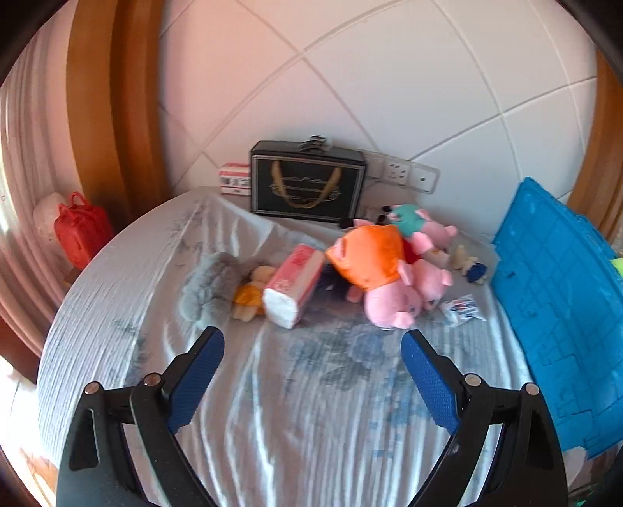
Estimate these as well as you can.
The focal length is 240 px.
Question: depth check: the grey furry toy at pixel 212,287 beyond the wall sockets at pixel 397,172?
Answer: no

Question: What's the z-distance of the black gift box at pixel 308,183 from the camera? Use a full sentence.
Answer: From the viewpoint of this photo, the black gift box at pixel 308,183 is 53.5 cm away.

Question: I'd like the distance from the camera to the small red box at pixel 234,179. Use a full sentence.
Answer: The distance between the lens and the small red box at pixel 234,179 is 63.9 cm.

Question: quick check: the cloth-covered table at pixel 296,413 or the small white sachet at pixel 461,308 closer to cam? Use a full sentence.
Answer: Of the cloth-covered table at pixel 296,413 and the small white sachet at pixel 461,308, the shallower in depth is the cloth-covered table.

